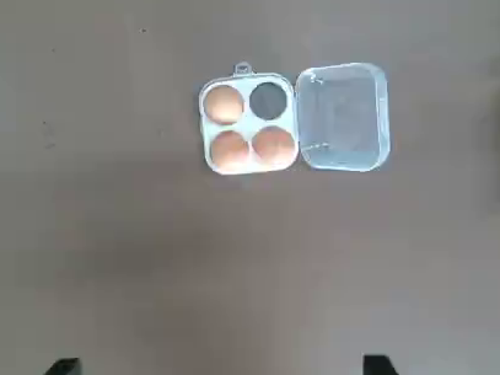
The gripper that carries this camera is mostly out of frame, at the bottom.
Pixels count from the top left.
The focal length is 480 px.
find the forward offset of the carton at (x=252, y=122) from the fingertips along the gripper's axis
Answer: 14.6 in.
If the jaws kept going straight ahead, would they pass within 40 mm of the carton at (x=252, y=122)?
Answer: No.
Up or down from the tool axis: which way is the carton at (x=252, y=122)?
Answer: Up.
